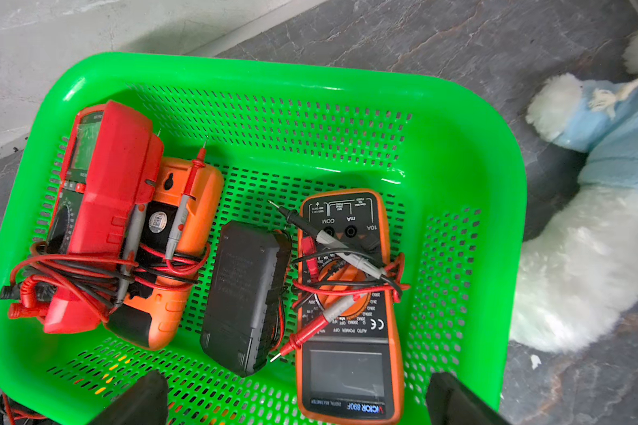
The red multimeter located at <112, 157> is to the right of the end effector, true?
No.
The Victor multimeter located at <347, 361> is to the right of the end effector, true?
Yes.
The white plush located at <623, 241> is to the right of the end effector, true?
Yes.
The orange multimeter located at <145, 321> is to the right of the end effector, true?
No.
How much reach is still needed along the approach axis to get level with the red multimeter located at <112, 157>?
About 14.6 cm along the axis.
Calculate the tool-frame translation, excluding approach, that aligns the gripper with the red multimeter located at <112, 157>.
In the gripper's frame, pointing the fingers straight at the red multimeter located at <112, 157> calls for a shift of 14.8 cm to the left and 4.0 cm up.
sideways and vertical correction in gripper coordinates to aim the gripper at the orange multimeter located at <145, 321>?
Aligning the claw with the orange multimeter located at <145, 321> in gripper coordinates takes 14.1 cm to the left and 8.8 cm down.
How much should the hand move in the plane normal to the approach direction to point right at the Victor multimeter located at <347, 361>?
You'd move 3.3 cm to the right and 8.9 cm down.
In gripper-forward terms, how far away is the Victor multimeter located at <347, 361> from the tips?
That'd be 8.0 cm.
